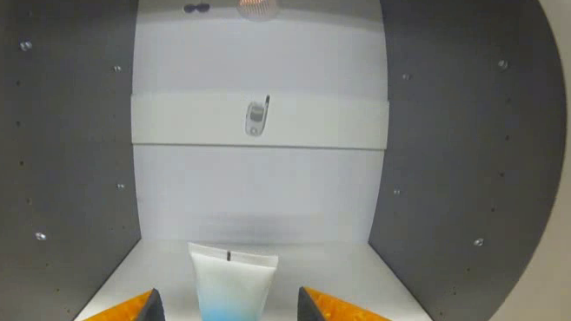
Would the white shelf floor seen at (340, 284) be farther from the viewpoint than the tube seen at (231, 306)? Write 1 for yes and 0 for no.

1

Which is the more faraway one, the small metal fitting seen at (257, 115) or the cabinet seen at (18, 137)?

Of the small metal fitting seen at (257, 115) and the cabinet seen at (18, 137), the camera is farther from the small metal fitting.

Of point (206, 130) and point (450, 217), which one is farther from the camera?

Between point (450, 217) and point (206, 130), the more distant from the lens is point (206, 130).

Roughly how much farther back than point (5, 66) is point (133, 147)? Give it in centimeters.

The depth of point (133, 147) exceeds that of point (5, 66) by 23.8 cm.

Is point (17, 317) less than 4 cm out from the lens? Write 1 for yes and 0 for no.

0

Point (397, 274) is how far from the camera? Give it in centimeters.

From the look of it, point (397, 274) is 30.7 cm from the camera.

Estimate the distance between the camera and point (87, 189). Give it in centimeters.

Along the camera's viewing axis, point (87, 189) is 22.9 cm out.

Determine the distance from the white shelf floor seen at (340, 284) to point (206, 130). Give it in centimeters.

The distance separating the white shelf floor seen at (340, 284) and point (206, 130) is roughly 27.1 cm.

